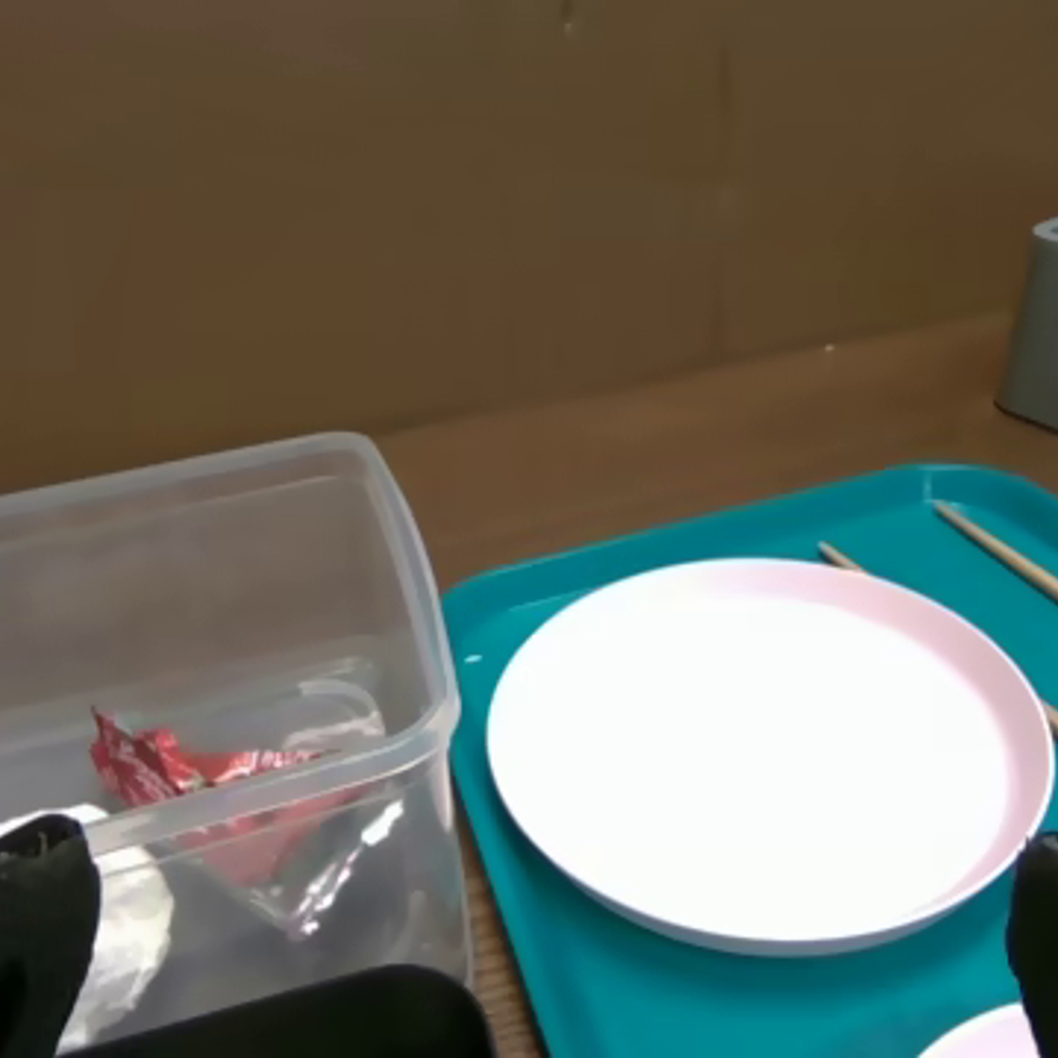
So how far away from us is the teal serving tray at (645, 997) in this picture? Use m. 0.265 metres
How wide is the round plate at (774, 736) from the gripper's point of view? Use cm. 18.1 centimetres
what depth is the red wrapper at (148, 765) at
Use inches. 13.5 inches
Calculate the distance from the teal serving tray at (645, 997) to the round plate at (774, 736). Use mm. 109 millimetres
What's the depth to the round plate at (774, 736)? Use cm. 34.1 centimetres
